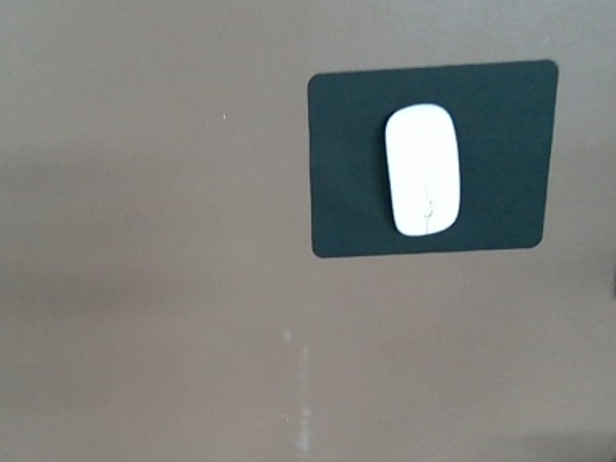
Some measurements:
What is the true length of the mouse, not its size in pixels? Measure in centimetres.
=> 11.1 centimeters
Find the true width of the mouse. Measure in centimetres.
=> 5.8 centimeters
